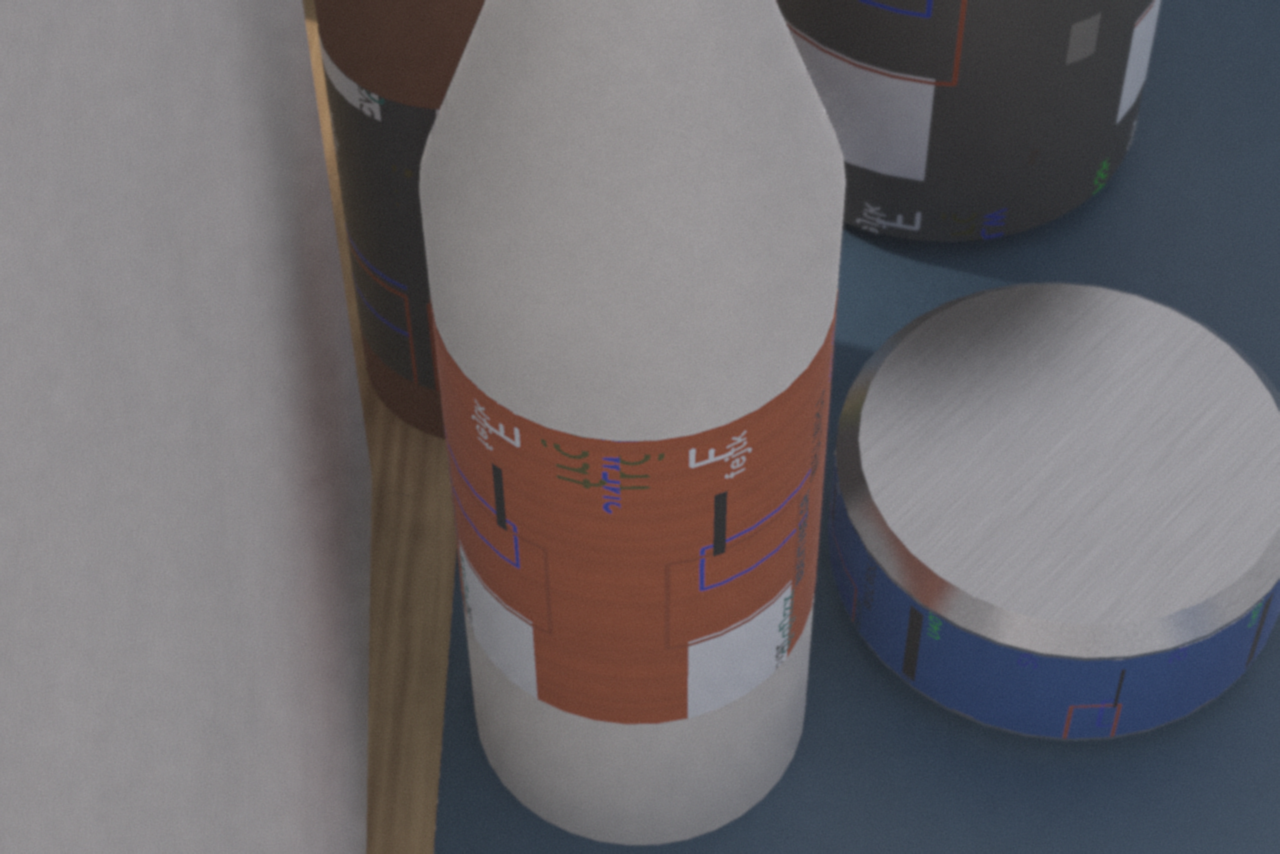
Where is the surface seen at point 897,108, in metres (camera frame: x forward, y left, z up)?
(0.512, -0.050, 0.062)

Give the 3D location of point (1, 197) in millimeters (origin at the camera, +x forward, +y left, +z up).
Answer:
(185, 45, 16)

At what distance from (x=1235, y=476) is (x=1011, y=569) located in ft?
0.151

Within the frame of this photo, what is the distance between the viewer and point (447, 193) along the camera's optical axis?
1.172 ft

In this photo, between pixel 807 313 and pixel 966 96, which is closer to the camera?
pixel 807 313

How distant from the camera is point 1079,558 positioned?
17.86 inches

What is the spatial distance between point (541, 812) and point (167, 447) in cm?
21.9

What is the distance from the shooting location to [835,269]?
373 mm

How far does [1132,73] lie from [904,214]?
0.175ft

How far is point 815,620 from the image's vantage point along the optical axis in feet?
1.602

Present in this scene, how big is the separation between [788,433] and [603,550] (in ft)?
0.108

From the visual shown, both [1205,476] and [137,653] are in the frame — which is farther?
[1205,476]

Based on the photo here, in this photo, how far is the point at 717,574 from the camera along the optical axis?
0.399 m

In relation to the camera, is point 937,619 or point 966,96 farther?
point 966,96

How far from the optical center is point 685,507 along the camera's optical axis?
38.3 cm

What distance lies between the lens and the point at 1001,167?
20.58 inches

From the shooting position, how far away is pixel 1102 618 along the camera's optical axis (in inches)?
17.56
